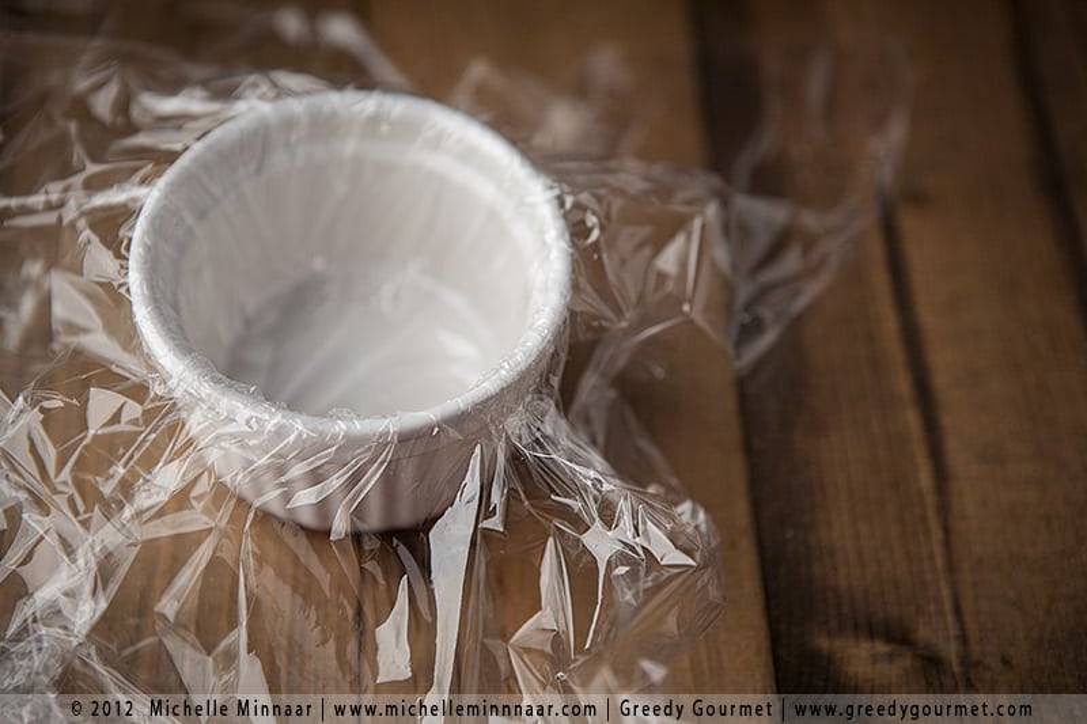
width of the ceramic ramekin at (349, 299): 8.9 cm
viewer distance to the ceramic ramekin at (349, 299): 41.5 cm
